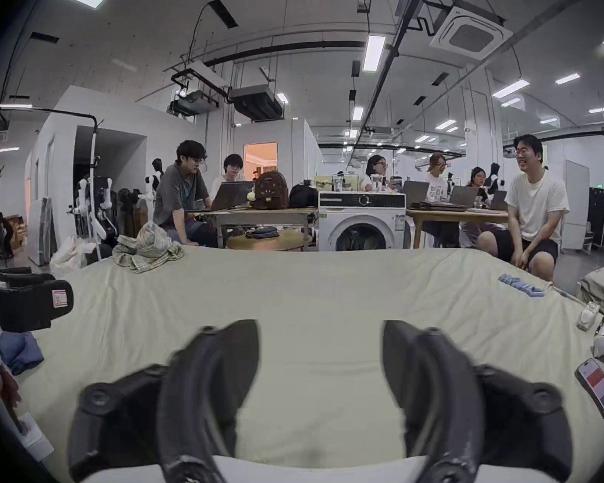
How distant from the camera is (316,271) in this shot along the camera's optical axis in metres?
0.731

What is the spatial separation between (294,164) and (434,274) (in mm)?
5845

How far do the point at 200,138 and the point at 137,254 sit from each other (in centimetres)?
592.7

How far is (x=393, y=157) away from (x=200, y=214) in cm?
733.6

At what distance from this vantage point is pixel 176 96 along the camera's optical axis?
408.9 cm

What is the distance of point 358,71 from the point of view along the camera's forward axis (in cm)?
501.6

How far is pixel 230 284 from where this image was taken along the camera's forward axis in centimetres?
62.7

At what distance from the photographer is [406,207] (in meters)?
1.232

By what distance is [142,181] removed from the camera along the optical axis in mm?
3750

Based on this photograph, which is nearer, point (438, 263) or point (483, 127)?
point (438, 263)

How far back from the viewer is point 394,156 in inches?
265.21

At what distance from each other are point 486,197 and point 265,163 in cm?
572.9

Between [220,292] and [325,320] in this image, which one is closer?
[325,320]

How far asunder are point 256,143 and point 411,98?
590.0 centimetres

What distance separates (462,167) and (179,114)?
28.651ft

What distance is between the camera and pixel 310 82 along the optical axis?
5.837 metres

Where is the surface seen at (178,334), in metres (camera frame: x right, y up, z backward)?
(-0.263, -0.197, -0.369)

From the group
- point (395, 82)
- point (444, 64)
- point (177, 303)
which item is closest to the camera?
point (177, 303)

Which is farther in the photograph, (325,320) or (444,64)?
(444,64)

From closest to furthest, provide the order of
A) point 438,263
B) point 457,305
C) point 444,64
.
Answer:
point 457,305
point 438,263
point 444,64

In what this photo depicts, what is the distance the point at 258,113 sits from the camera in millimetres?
5011

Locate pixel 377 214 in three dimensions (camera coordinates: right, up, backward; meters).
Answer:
(0.482, 0.171, -1.262)

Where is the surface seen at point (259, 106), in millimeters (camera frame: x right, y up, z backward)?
(-1176, 3473, -4652)
